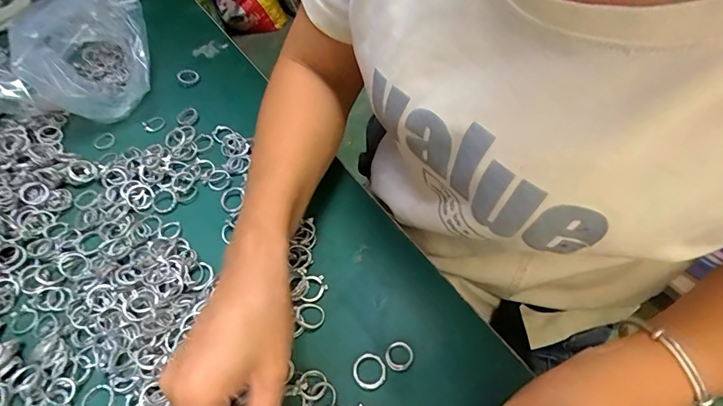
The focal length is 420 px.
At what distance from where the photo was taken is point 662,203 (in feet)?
0.641

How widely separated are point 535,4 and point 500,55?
26mm

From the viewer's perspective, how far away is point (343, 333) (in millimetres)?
325

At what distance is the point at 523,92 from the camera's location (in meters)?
0.204

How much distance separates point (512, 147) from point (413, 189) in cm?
14.2

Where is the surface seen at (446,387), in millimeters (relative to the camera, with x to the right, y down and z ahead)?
(61, 133, 306)

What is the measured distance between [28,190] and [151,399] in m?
0.260

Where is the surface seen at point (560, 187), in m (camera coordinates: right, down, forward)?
(0.096, -0.008, 0.205)

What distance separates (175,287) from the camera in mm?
347

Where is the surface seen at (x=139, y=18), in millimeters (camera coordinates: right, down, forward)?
(-261, -217, 499)

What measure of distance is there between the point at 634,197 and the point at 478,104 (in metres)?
0.085

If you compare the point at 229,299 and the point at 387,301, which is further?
the point at 387,301

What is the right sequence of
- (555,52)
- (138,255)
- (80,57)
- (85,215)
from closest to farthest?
(555,52), (138,255), (85,215), (80,57)

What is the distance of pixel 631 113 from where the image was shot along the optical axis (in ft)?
0.589

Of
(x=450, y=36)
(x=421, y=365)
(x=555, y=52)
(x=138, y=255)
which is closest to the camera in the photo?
(x=555, y=52)

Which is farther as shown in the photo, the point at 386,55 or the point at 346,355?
the point at 346,355

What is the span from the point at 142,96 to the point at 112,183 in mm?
128

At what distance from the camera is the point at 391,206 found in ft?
1.279

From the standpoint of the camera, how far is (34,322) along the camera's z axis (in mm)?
352

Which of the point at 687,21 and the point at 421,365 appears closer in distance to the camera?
the point at 687,21

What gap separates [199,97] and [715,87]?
0.481 m

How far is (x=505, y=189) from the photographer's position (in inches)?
8.81

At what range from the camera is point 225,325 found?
226 millimetres
